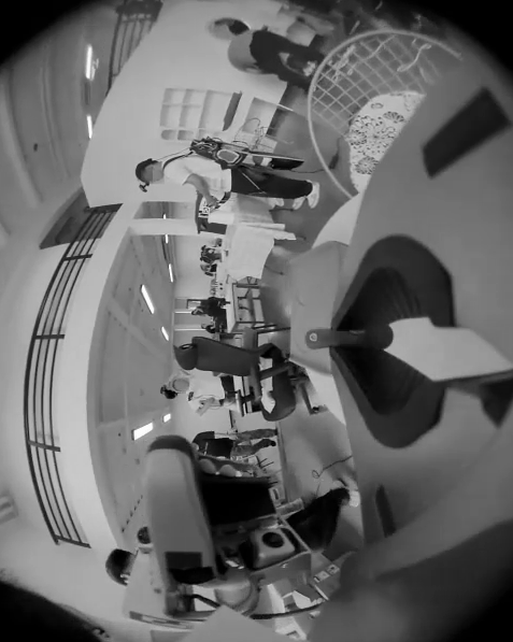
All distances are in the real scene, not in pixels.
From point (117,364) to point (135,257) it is 256 cm.
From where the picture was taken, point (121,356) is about 261 cm away.
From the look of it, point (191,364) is 127 cm from the camera.
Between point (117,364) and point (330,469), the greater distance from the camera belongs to point (117,364).
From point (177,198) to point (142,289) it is 215 cm.
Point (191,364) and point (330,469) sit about 158 cm from each other.
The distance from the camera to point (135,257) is 330 cm.
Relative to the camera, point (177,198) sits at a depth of 282 cm.
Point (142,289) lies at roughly 325 cm from the camera.
